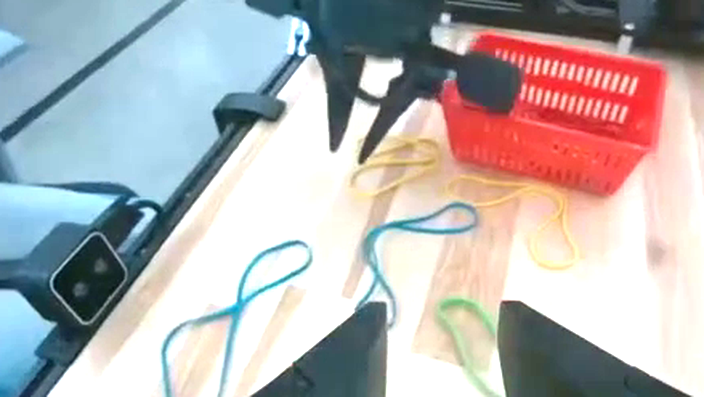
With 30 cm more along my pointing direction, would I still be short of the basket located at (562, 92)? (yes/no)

yes

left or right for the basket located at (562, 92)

right

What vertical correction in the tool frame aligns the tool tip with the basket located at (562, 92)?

1 cm up

